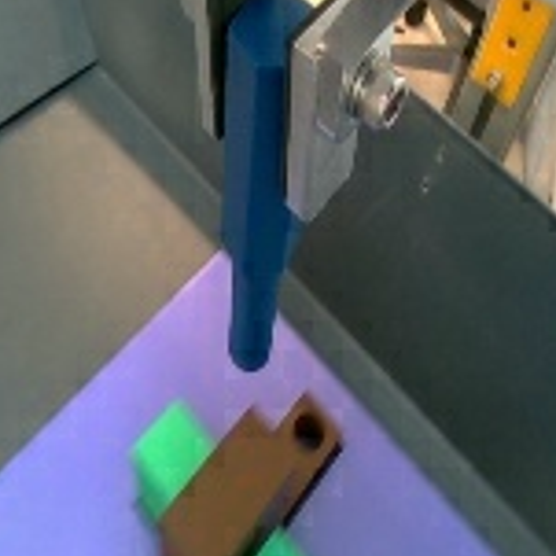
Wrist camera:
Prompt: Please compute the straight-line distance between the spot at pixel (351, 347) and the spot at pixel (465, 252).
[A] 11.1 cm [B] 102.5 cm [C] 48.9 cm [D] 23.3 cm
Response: A

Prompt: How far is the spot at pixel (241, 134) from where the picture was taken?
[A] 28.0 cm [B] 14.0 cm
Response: B

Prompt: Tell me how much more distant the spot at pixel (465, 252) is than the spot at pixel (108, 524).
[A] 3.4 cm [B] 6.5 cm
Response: B

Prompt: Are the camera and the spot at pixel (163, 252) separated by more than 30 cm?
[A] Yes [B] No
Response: A

